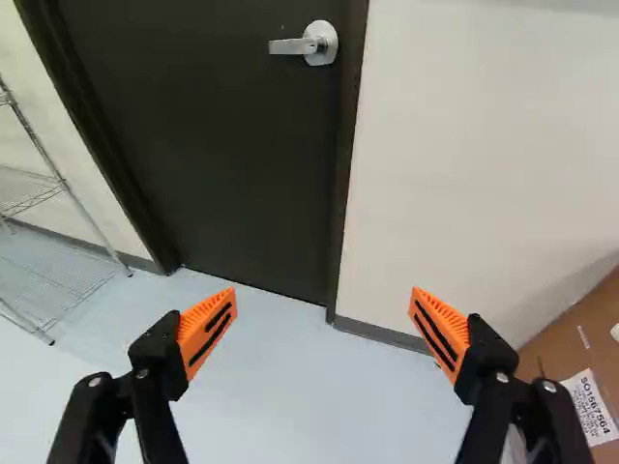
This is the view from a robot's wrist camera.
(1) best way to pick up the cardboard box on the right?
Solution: support it from underneath, both sides
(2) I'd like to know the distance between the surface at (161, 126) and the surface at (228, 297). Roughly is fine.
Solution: Close to 0.86 metres.
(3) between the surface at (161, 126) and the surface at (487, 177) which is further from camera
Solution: The surface at (161, 126).
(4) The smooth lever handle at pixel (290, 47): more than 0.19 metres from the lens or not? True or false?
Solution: true
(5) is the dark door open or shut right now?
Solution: shut
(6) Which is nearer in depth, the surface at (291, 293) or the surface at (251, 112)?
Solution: That would be the surface at (251, 112).
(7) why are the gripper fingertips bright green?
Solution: They're not green, the fingertips are orange with black slots.
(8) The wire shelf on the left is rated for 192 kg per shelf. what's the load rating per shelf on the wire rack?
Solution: The wire rack is rated for 192 kg per shelf.
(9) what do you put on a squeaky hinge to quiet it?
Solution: a bit of lubricant oil
